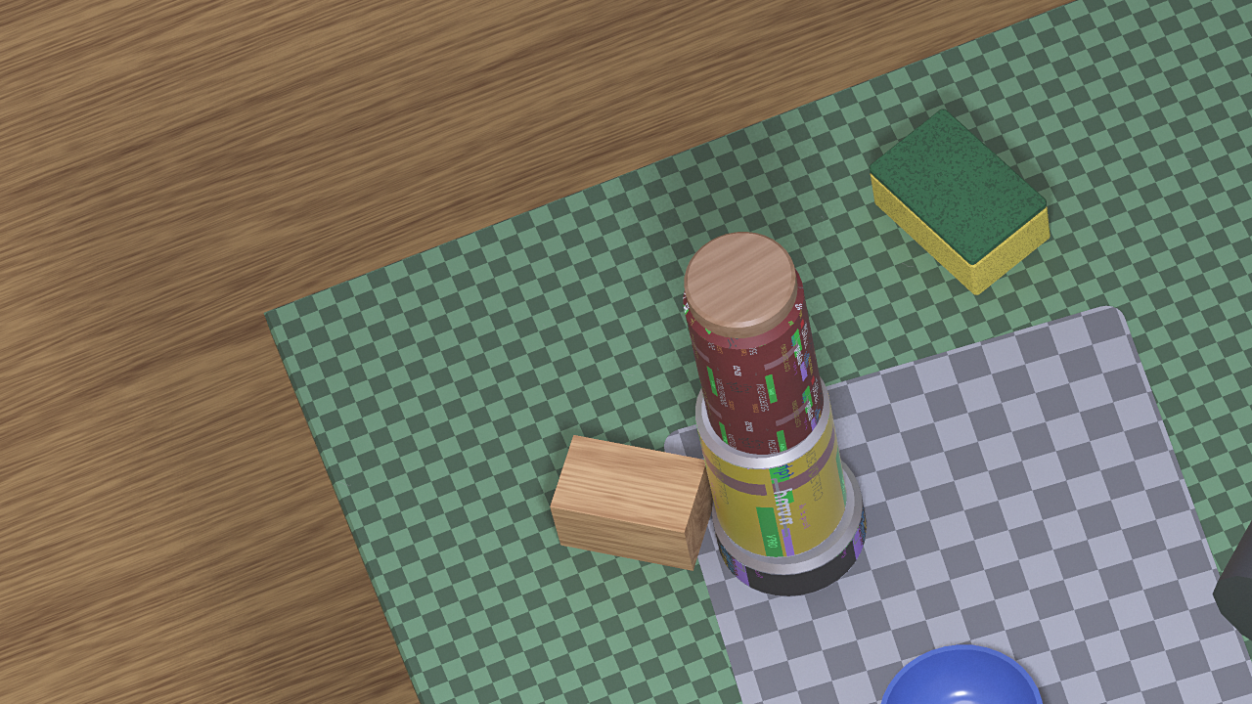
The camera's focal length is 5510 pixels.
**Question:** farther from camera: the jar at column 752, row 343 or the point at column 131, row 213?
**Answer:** point at column 131, row 213

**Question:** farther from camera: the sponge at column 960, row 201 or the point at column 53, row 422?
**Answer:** point at column 53, row 422

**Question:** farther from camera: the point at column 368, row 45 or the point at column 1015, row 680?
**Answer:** point at column 368, row 45

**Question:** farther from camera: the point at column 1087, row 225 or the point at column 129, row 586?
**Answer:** point at column 129, row 586

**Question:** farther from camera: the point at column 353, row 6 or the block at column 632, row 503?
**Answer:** point at column 353, row 6

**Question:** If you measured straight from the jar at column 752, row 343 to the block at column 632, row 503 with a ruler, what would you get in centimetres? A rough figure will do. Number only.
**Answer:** 24

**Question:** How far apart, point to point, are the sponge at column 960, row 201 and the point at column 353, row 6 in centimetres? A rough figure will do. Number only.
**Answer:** 103

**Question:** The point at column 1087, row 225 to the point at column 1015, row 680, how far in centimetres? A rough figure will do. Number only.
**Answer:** 31

